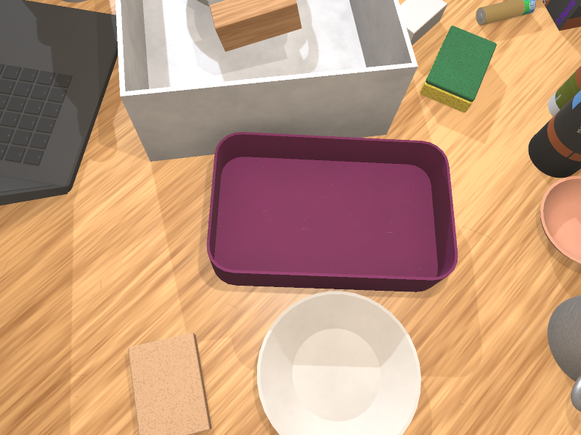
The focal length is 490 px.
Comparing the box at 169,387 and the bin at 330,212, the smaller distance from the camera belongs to the box.
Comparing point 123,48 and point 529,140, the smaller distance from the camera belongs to point 123,48.
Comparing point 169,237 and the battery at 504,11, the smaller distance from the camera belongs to point 169,237.
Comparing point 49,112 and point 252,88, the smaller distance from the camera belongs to point 252,88.
